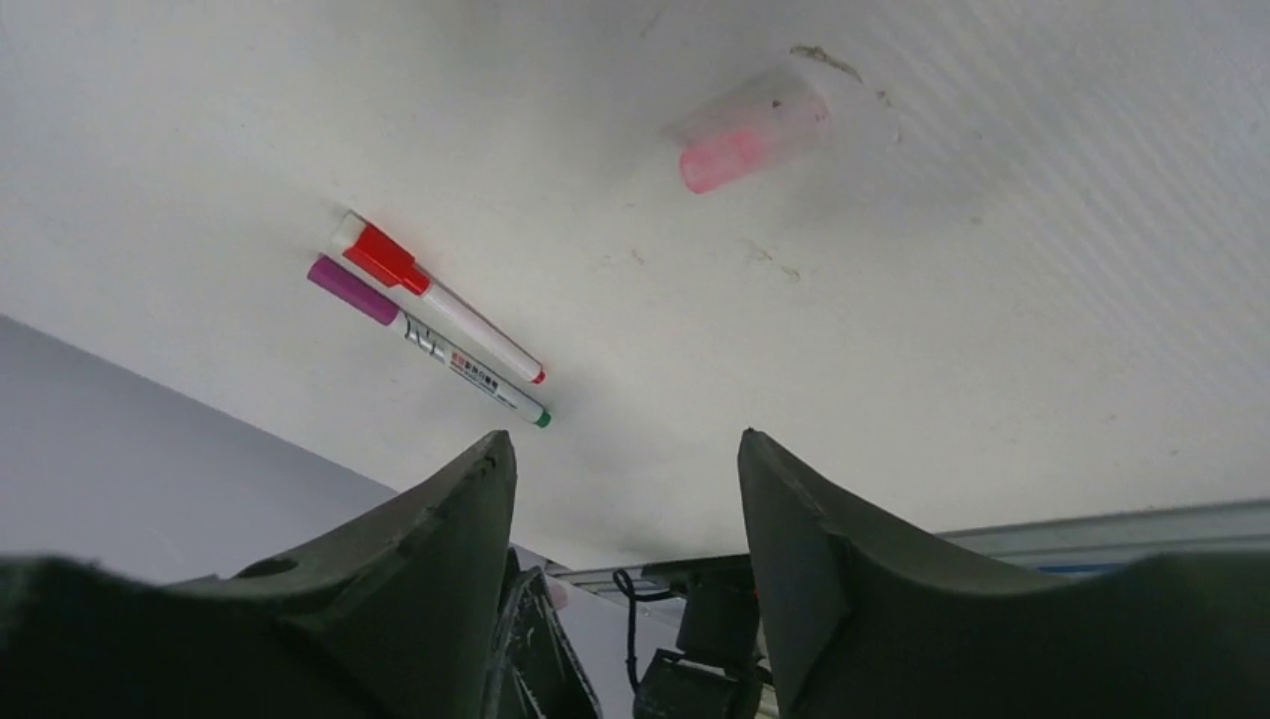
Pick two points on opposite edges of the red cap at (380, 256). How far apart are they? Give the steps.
Real span ≈ 3.3 cm
Endpoints: (356, 239), (427, 290)
Span in pixels = √((427 − 356)² + (290 − 239)²) = 87 px
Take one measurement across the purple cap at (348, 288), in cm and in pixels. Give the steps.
Real span ≈ 4.0 cm
Endpoints: (314, 265), (393, 318)
Span in pixels = √((393 − 314)² + (318 − 265)²) = 95 px
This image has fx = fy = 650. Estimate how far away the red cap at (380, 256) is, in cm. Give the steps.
Distance from the camera = focal length × real span / span in pixels = 650 × 3.3 / 87 = 24.7 cm
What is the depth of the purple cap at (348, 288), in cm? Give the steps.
Distance from the camera = focal length × real span / span in pixels = 650 × 4.0 / 95 = 27.4 cm
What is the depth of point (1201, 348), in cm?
18.1
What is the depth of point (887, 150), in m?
0.158
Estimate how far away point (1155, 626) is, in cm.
3.5
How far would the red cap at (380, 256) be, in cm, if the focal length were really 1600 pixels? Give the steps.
Distance from the camera = focal length × real span / span in pixels = 1600 × 3.3 / 87 = 60.7 cm
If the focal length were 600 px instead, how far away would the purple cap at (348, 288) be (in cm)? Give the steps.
Distance from the camera = focal length × real span / span in pixels = 600 × 4.0 / 95 = 25.3 cm
